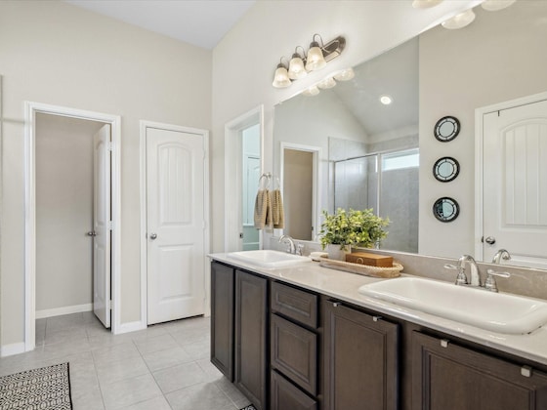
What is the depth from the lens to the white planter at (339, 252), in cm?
192.7
